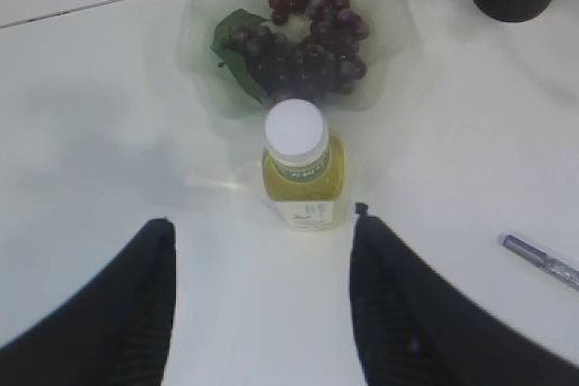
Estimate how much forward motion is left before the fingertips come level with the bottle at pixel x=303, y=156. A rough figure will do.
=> 201 mm
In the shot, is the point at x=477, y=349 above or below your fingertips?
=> below
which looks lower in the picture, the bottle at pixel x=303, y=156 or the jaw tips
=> the jaw tips
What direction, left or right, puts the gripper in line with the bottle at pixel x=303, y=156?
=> right
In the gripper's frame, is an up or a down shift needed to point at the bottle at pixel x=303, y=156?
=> down
